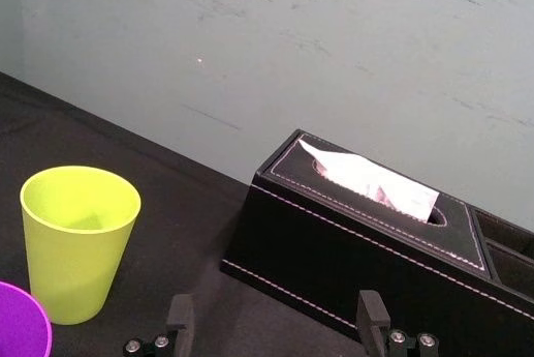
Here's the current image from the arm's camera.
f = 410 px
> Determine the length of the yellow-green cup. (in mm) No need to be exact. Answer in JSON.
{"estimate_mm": 95}
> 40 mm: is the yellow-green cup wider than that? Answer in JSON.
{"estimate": true}
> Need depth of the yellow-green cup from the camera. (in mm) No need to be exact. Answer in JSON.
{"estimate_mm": 206}
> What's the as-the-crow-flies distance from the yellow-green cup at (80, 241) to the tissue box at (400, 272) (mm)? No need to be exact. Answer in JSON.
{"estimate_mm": 205}
